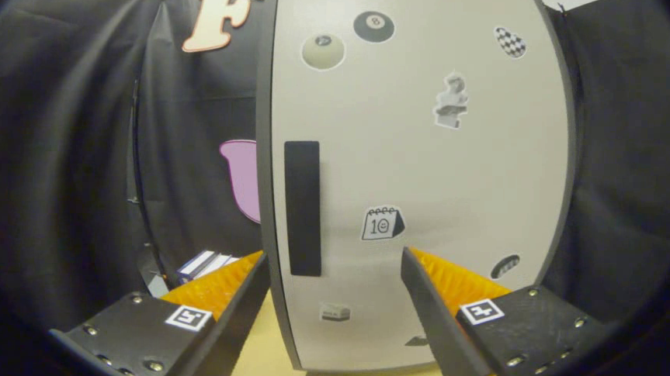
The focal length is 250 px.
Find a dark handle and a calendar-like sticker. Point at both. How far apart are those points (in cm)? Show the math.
Dark handle: at (301, 153), depth ≈ 22.8 cm
Calendar-like sticker: at (383, 225), depth ≈ 24.1 cm
Difference across the image ≈ 11.3 cm
Depth difference = 24.1 - 22.8 = 1.3 cm
Total distance = √(difference across the image² + depth difference²) = √(11.3² + 1.3²) = 11.4 cm
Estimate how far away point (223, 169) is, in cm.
69.2
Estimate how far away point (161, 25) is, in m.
0.658
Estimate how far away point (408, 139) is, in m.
0.233
